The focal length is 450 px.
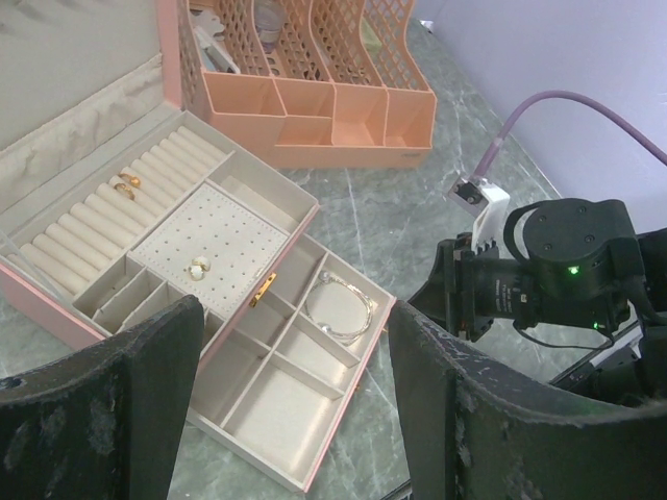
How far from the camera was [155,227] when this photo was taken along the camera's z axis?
37.8cm

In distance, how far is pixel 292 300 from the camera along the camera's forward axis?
0.47 m

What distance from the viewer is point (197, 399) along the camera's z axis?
37.9 centimetres

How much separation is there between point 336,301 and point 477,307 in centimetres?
14.7

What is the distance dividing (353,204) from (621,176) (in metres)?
0.49

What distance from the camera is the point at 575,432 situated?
0.149ft

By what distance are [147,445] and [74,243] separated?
0.30 meters

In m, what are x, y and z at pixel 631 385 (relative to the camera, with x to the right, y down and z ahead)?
(0.337, 0.154, 0.520)

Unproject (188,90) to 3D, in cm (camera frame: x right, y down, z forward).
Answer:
(-16.3, -17.9, 49.6)

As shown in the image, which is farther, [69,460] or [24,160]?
[24,160]

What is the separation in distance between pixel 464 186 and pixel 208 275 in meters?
0.24

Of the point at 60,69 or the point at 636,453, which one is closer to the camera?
the point at 636,453

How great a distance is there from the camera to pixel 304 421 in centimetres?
41.0

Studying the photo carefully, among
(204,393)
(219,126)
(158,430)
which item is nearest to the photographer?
(158,430)

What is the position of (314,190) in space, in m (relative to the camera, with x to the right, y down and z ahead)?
(-0.025, -0.076, 0.576)

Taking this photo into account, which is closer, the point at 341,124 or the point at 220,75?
the point at 220,75

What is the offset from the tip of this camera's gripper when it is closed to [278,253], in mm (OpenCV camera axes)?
(-37, -15, 253)

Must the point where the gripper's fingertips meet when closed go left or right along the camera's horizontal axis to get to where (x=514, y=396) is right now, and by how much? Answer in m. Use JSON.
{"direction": "right", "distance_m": 0.042}

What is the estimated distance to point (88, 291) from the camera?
325mm

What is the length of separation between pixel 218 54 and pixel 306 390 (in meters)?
0.45

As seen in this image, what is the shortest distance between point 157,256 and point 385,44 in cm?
52.6

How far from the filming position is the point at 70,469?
0.07 metres

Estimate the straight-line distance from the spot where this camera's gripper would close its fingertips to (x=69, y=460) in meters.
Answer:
0.09

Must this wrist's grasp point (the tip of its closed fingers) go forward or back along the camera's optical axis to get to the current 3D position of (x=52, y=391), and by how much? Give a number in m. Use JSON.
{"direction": "back", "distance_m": 0.080}

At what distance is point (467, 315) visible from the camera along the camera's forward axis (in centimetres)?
42.5

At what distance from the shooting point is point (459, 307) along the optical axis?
0.43 metres

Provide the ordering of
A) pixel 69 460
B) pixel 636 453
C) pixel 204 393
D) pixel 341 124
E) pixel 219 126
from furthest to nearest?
pixel 341 124 → pixel 219 126 → pixel 204 393 → pixel 69 460 → pixel 636 453
